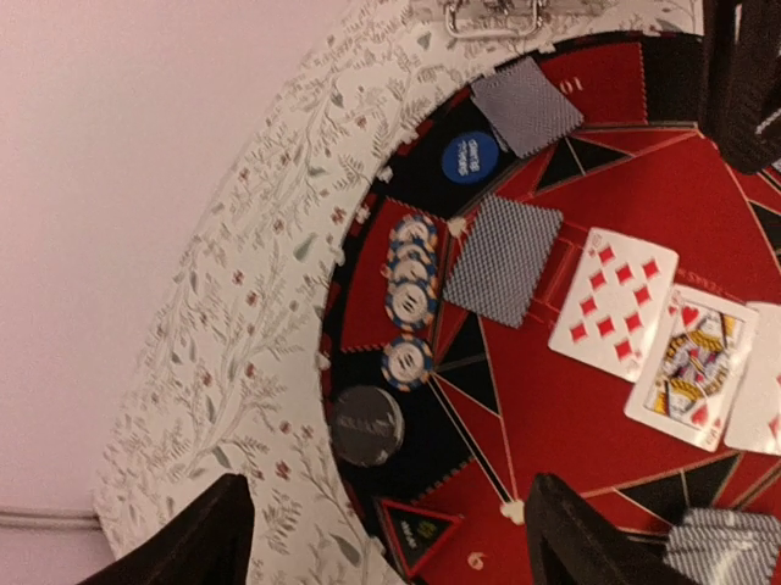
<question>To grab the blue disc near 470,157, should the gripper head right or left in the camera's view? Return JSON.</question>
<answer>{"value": "right"}</answer>
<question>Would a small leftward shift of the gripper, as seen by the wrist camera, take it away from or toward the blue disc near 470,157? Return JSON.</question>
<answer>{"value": "away from"}</answer>
